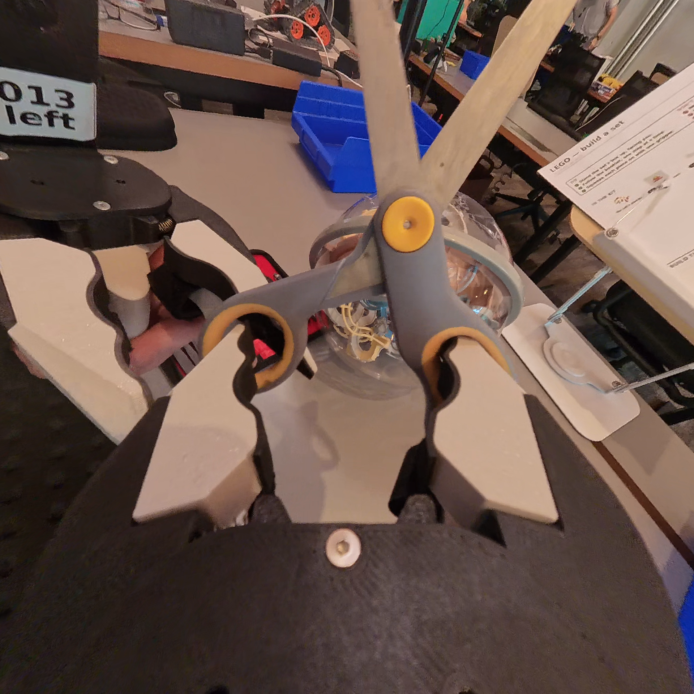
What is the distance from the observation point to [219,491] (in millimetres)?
62

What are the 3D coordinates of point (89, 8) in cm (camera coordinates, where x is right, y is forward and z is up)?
(-9.2, 10.5, 12.1)

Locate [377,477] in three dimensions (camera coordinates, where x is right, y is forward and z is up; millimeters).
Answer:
(31, 295, -132)

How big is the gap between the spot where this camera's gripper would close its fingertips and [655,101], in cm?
54.8

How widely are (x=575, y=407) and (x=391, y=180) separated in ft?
1.55

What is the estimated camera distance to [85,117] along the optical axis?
0.14 metres

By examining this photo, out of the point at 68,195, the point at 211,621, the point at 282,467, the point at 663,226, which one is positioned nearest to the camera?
the point at 211,621

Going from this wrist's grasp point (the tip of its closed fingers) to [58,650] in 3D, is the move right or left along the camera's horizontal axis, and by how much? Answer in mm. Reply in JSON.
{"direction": "left", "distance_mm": 42}

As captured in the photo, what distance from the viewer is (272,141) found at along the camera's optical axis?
607 millimetres

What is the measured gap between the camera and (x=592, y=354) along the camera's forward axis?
0.50 meters

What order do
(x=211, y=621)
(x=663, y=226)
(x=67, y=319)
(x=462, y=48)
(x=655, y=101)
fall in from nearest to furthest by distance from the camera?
(x=211, y=621)
(x=67, y=319)
(x=663, y=226)
(x=655, y=101)
(x=462, y=48)

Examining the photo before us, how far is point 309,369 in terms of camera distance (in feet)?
0.45

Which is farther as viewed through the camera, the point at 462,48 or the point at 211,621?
the point at 462,48

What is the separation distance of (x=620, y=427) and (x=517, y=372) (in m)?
0.16

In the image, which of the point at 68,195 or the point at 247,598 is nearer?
the point at 247,598

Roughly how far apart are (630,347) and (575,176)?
1.15 metres

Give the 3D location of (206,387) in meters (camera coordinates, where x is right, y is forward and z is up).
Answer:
(-0.043, 0.089, -0.012)

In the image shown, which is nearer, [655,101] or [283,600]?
[283,600]

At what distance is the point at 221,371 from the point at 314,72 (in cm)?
79.1

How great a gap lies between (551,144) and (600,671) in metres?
2.27

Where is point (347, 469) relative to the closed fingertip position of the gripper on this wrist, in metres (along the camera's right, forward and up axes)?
(0.000, 0.138, -0.137)

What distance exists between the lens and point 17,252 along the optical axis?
4.13 inches

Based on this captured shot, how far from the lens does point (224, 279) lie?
139 millimetres

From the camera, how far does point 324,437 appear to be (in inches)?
11.89

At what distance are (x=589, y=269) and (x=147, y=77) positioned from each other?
3.10 meters

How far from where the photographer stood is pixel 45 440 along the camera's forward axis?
222mm

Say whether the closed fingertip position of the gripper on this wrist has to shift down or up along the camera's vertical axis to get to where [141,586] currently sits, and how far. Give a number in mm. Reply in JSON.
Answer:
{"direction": "down", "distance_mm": 52}
